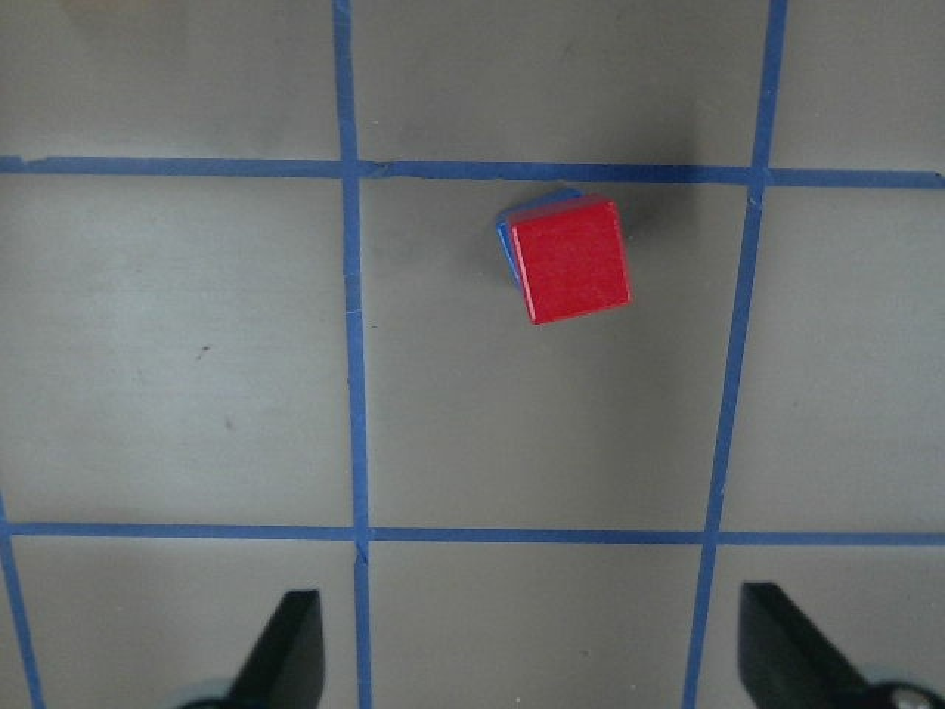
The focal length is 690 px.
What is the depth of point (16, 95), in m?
0.38
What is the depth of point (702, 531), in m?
0.47
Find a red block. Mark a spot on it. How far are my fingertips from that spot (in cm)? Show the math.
Where the fingertips would meet: pixel (526, 601), depth ≈ 16.0 cm
Red block: pixel (566, 242), depth ≈ 31.8 cm
Forward = object depth − fingertip depth = 31.8 − 16.0 = 15.8 cm
Right of the fingertips ≈ 3.0 cm
Down from the fingertips ≈ -10.9 cm
Distance = √(forward² + right² + down²) = √(15.8² + 3.0² + (-10.9)²) = 19.4 cm
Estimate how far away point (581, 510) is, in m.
0.46
